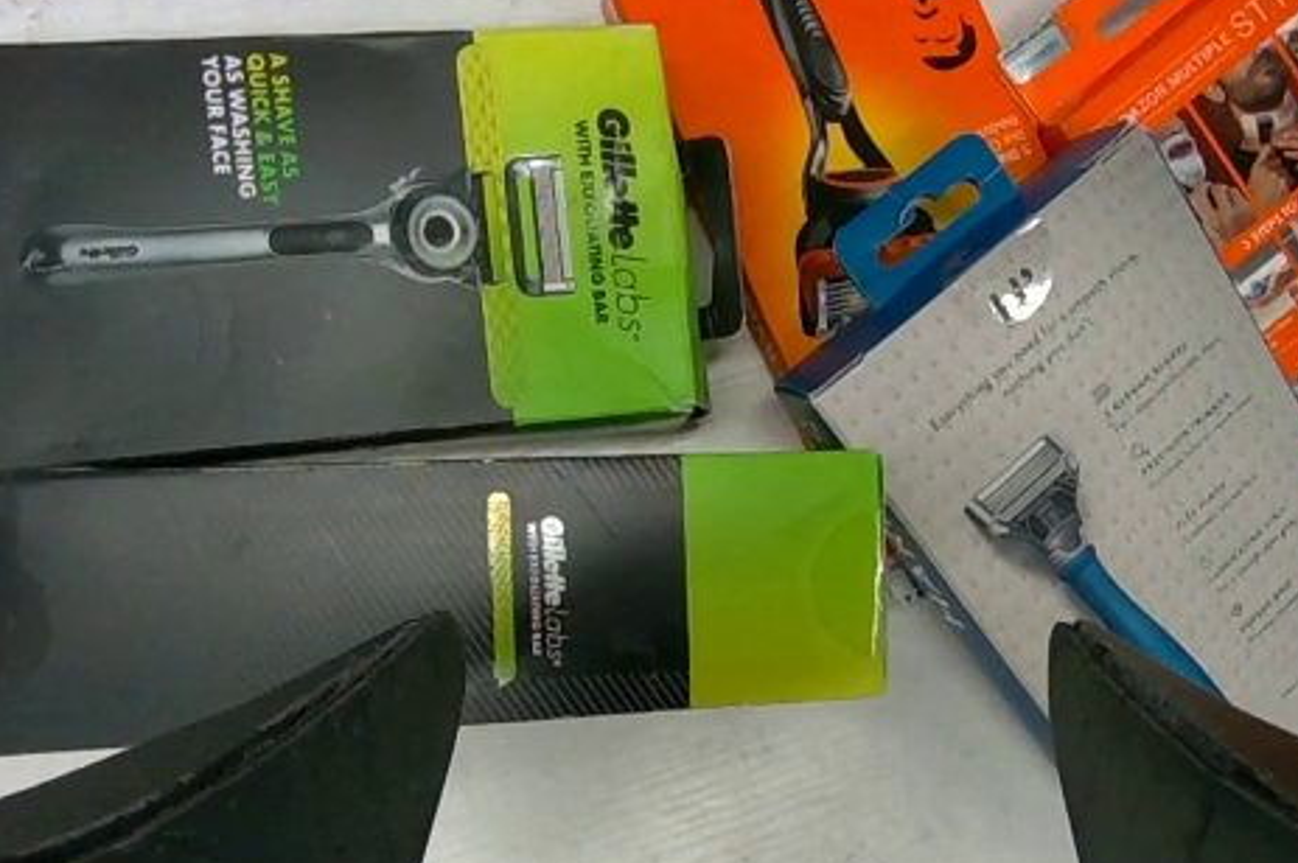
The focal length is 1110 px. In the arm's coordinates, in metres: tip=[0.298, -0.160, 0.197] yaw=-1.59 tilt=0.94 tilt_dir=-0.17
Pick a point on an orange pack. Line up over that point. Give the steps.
Orange pack: pixel (1234, 37)
Going straight down, the gripper lands at: (697, 606)
Error right in the picture ≈ 0.161 m
Error up in the picture ≈ 0.163 m
Picture right, in the arm's axes = (cos(yaw), sin(yaw)) = (cos(-1.59), sin(-1.59)) = (-0.019, -1.000)
Picture up, in the arm's axes = (-sin(yaw), cos(yaw)) = (1.000, -0.019)
Move = error right * picture right + error up * picture up = 0.161 * (-0.019, -1.000) + 0.163 * (1.000, -0.019) = (0.160, -0.164) m
New position = tip + move = (0.298, -0.160) + (0.160, -0.164) = (0.458, -0.324) m
Distance to move = sqrt(0.160^2 + (-0.164)^2) = 0.229 m
Lined up before the move (within 0.02 m)? 0.229 >= 0.02, so no
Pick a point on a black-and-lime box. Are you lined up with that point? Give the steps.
Black-and-lime box: pixel (236, 245)
Going straight down, the gripper lands at: (697, 606)
Error right in the picture ≈ -0.105 m
Error up in the picture ≈ 0.082 m
Picture right, in the arm's axes = (cos(yaw), sin(yaw)) = (cos(-1.59), sin(-1.59)) = (-0.019, -1.000)
Picture up, in the arm's axes = (-sin(yaw), cos(yaw)) = (1.000, -0.019)
Move = error right * picture right + error up * picture up = -0.105 * (-0.019, -1.000) + 0.082 * (1.000, -0.019) = (0.084, 0.103) m
New position = tip + move = (0.298, -0.160) + (0.084, 0.103) = (0.382, -0.057) m
Distance to move = sqrt(0.084^2 + 0.103^2) = 0.133 m
Lined up (within 0.02 m)? 0.133 >= 0.02, so no
